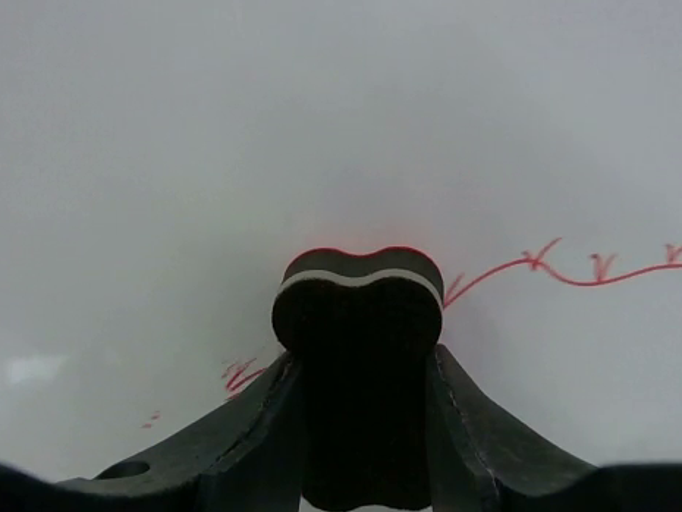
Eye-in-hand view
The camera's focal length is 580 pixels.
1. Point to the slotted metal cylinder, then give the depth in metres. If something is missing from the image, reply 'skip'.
skip
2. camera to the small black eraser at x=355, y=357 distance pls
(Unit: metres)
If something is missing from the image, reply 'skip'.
Around 0.134 metres
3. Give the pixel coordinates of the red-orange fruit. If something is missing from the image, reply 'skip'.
skip
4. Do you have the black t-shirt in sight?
No
